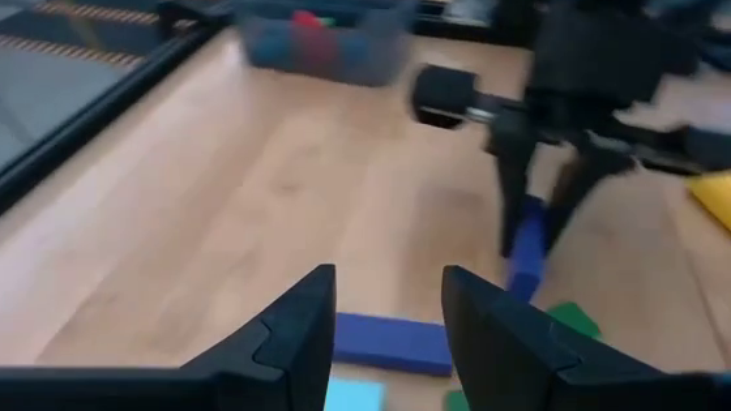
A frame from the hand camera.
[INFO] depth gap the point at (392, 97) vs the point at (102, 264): 16.2 centimeters
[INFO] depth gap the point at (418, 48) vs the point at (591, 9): 28.6 centimeters
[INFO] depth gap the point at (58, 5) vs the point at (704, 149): 261.9 centimeters
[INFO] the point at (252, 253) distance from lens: 28.8 centimeters
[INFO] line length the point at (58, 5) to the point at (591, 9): 366.4 centimeters
